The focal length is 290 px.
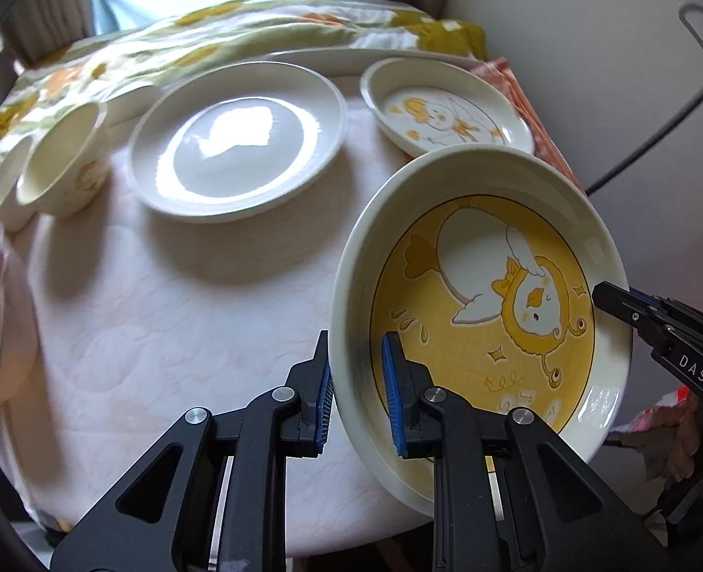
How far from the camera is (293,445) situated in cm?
7.1

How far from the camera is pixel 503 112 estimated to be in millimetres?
242

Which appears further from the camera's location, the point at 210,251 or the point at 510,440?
the point at 210,251

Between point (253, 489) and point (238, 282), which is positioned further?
point (238, 282)

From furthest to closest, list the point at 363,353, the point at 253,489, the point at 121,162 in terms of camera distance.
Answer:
the point at 121,162 → the point at 363,353 → the point at 253,489

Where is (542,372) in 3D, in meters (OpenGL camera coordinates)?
(0.111, -0.053, -0.138)

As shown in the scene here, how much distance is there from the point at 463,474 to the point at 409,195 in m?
0.12

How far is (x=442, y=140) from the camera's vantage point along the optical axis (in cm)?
24.3

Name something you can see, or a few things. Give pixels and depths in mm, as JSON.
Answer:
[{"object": "duck drawing", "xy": [482, 317], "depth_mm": 140}, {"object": "plain white plate", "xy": [240, 139], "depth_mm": 213}, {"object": "pale pink cloth", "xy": [172, 331], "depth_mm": 159}, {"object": "smaller duck plate", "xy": [447, 110], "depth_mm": 260}]

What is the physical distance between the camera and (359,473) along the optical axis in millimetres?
148

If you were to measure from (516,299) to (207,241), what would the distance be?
19.9cm

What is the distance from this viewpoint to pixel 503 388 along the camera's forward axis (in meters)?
0.13

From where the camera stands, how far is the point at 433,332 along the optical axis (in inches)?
5.29

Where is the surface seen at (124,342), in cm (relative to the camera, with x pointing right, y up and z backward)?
(-15.4, -4.1, -15.0)

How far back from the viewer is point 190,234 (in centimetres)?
18.1

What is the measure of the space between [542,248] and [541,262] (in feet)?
0.03

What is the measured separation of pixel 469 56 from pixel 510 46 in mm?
329

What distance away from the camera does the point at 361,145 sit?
227mm
